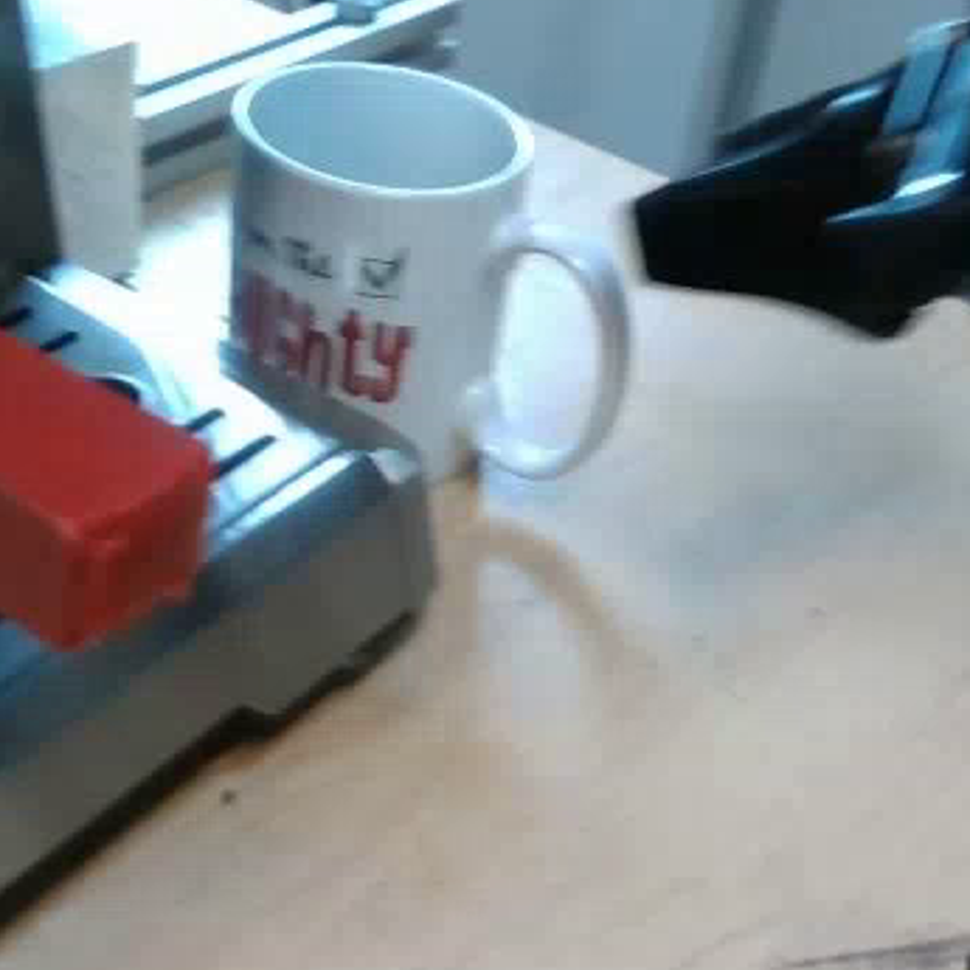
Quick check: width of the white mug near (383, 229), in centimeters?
Approximately 10.4 centimeters.

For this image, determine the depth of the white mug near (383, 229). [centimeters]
Roughly 43.6 centimeters.

